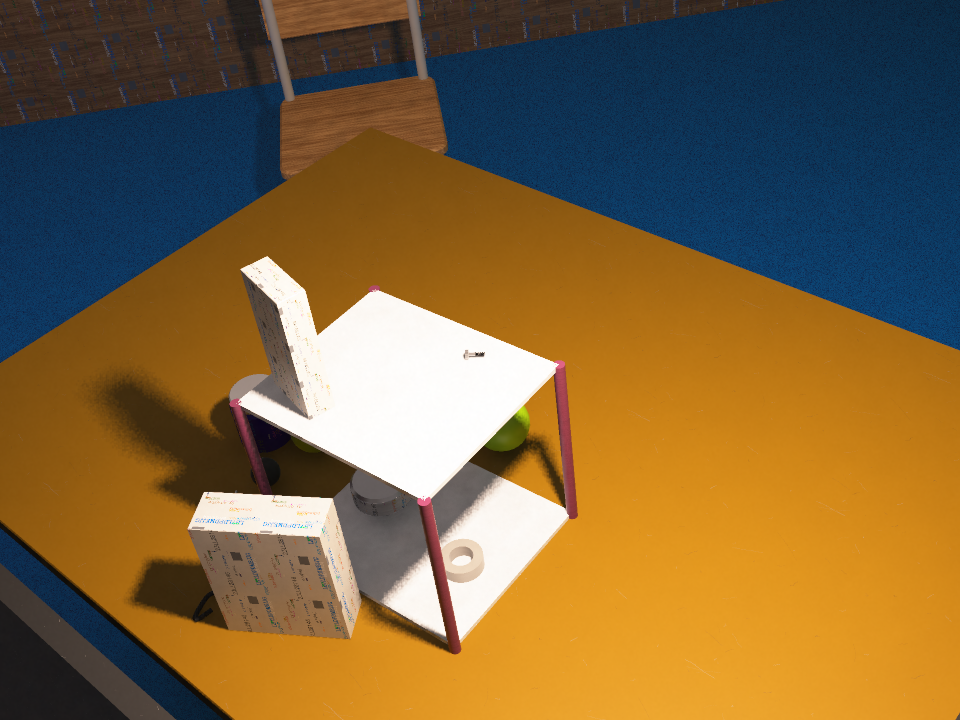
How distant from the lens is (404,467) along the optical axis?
4.345 feet

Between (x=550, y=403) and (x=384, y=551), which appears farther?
(x=550, y=403)

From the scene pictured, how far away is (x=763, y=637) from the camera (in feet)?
4.68

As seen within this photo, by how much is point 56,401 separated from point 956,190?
2.63m

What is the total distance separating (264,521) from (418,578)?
0.25 metres

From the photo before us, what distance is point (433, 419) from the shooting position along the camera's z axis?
1.38 m

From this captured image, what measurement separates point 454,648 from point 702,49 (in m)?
3.27

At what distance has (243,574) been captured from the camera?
1.44 m

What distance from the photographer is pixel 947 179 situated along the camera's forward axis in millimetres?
3487

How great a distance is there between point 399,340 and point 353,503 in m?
0.29

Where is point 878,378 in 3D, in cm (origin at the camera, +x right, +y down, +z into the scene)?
(58.4, 2.7, 173.6)

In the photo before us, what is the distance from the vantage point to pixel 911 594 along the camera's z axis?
4.754ft

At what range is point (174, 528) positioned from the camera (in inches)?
65.63

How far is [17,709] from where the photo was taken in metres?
1.28

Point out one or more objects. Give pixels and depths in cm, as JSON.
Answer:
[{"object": "box", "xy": [288, 336], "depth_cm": 131.6}]

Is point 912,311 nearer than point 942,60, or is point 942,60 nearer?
point 912,311

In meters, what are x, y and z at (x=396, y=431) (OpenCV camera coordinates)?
(-0.097, 0.083, 1.369)

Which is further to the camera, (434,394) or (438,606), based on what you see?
(438,606)
